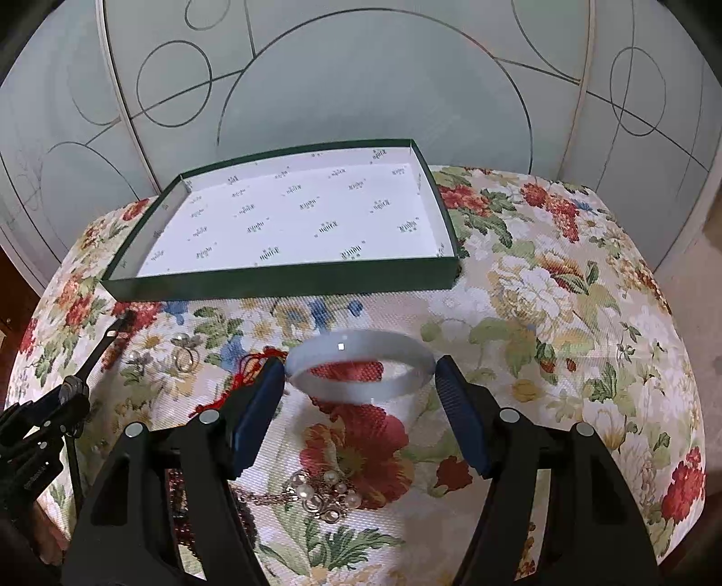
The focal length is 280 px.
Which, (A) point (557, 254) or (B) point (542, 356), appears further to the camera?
(A) point (557, 254)

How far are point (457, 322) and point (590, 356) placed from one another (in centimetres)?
11.5

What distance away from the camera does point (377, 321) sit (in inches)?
7.39

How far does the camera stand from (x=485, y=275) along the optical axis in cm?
20.8

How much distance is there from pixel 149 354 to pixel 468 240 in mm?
294

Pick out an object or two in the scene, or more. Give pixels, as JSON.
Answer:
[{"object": "pale bangle", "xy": [361, 361]}]

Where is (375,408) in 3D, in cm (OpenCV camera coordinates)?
(0.8, 6.8, 15.0)

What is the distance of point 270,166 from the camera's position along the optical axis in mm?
322

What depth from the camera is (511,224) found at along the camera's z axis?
24.8 centimetres

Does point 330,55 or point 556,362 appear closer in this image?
point 556,362

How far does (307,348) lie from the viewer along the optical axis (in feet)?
0.368

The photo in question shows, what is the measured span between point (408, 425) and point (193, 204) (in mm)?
358

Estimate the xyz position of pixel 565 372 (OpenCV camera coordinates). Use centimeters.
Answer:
(14.2, 5.7, 14.8)

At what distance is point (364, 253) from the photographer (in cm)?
22.7

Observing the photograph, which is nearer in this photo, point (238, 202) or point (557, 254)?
point (557, 254)

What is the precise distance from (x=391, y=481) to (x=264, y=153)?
363mm

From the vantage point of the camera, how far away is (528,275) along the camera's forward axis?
0.205 m

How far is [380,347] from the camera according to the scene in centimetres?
10.8
